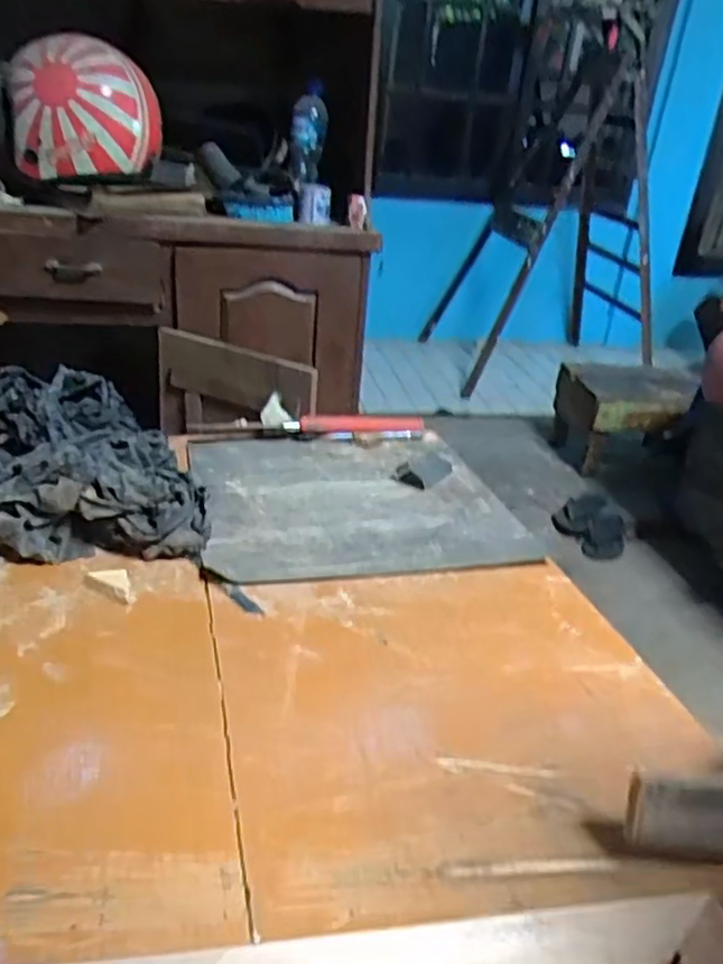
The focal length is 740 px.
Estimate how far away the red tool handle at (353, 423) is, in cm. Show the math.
Opposite edges: (297, 424), (424, 424)
Real size ≈ 12.0 cm
Size in the image = 424 − 297 = 127 px
Distance from the camera = focal length × real size ÷ size in the image = 740 × 12.0 ÷ 127 = 69.9 cm
